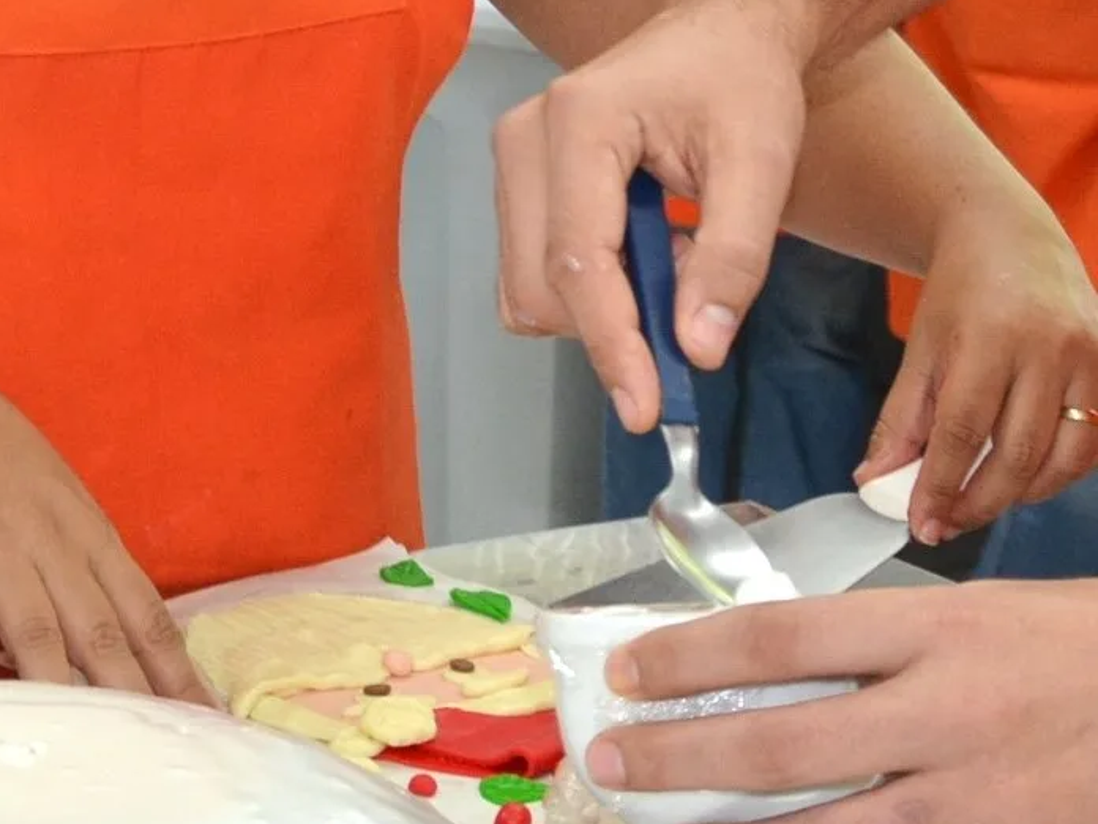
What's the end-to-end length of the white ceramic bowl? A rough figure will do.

~0.1 m

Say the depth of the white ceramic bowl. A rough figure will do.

~1.4 m

